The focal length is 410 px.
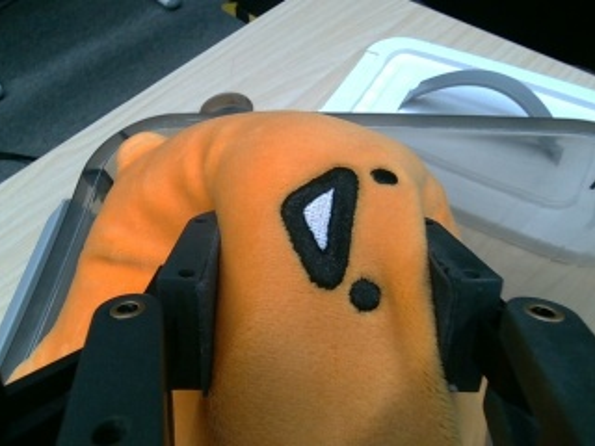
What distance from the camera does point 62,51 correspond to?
1.450 meters

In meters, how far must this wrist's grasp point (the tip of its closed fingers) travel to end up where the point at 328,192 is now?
0.026

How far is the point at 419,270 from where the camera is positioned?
0.085 metres

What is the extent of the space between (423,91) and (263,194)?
0.980ft

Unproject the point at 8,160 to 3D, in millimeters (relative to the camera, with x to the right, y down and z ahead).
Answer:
(-880, -190, 1172)

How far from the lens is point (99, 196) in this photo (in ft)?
0.529

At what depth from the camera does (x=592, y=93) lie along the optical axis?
0.359 m

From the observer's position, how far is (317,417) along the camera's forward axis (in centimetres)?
7.2

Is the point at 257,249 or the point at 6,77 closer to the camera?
the point at 257,249

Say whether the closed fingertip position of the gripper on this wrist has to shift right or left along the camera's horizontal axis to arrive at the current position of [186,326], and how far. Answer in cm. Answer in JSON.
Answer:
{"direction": "left", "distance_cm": 2.4}

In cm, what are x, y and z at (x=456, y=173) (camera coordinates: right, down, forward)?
(12.4, -3.9, 32.2)

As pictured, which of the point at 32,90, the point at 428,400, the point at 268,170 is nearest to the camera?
the point at 428,400

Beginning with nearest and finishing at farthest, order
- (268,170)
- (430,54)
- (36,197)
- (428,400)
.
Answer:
(428,400), (268,170), (36,197), (430,54)

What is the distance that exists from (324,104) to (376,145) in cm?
27.6

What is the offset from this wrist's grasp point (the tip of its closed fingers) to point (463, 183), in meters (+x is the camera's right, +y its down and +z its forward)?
(0.124, -0.038, 0.204)

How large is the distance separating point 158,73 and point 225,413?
1478mm

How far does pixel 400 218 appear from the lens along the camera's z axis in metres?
0.090

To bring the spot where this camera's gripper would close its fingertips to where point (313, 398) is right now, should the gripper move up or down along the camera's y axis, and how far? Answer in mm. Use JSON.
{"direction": "down", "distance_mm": 24}

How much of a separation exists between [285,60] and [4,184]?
28.1 centimetres

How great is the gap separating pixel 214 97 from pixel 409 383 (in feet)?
1.160

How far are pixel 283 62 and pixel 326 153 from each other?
1.105 ft

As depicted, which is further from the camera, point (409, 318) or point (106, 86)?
point (106, 86)

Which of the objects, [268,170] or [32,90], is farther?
[32,90]

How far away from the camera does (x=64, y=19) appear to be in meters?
1.560

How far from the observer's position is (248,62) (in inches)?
15.93

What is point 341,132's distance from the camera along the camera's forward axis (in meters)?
0.107

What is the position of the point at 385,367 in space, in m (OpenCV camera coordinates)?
(0.016, 0.026, 0.075)
